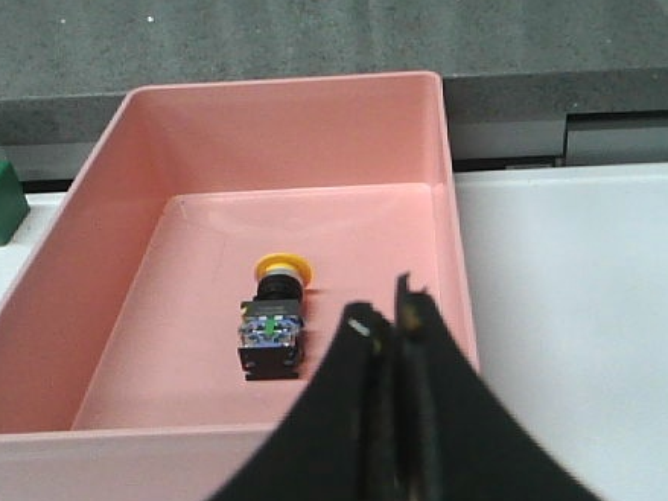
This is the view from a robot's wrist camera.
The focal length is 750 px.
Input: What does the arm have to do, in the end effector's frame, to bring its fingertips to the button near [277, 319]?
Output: Left: 6.6 centimetres, then down: 18.6 centimetres, then forward: 29.6 centimetres
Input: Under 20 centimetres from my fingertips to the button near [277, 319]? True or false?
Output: False
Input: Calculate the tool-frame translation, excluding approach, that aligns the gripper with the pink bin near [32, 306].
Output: Left: 19.1 centimetres, then down: 15.1 centimetres
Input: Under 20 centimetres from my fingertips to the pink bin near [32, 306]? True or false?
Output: False
